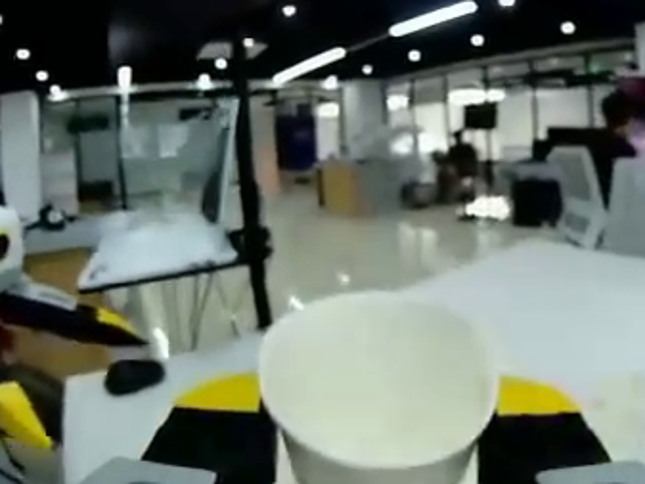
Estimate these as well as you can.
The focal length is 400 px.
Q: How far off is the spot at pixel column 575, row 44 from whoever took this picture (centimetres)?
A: 446.8
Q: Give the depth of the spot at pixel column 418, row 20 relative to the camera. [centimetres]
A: 410.5
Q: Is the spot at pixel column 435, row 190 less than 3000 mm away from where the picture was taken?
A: No
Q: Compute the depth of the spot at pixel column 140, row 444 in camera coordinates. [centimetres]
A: 40.0
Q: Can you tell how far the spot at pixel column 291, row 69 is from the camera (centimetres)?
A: 576.6
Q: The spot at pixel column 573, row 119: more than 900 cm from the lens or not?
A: No
